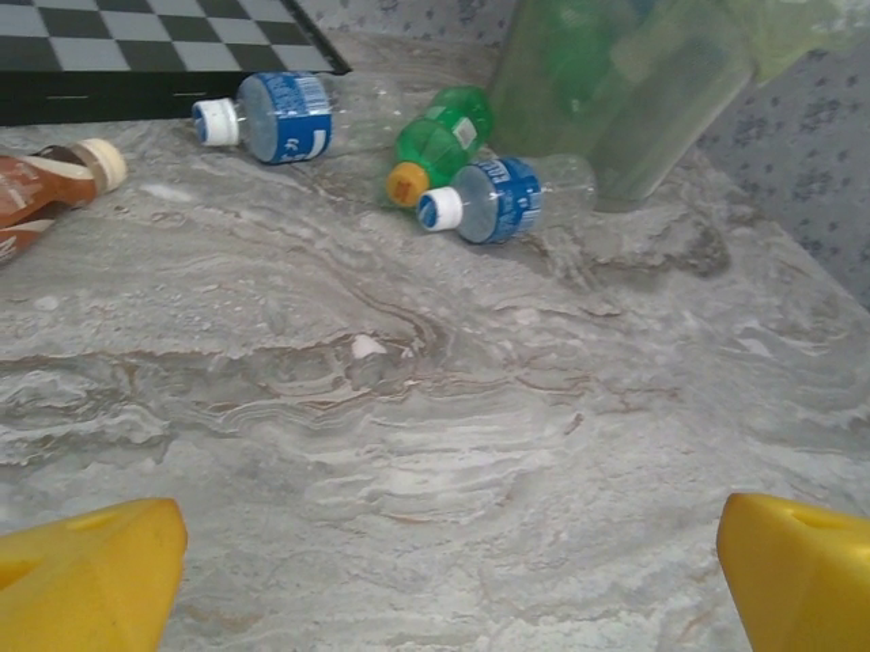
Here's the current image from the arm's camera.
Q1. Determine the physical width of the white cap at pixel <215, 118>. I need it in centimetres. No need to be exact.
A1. 3

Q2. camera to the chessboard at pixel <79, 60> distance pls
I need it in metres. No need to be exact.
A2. 0.36

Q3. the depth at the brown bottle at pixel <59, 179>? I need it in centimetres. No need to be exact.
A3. 30

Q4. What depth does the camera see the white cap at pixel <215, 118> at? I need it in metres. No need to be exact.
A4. 0.37

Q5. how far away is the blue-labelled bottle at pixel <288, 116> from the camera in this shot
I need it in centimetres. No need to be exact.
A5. 38

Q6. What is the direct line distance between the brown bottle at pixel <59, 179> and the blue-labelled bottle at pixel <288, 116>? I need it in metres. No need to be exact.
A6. 0.15

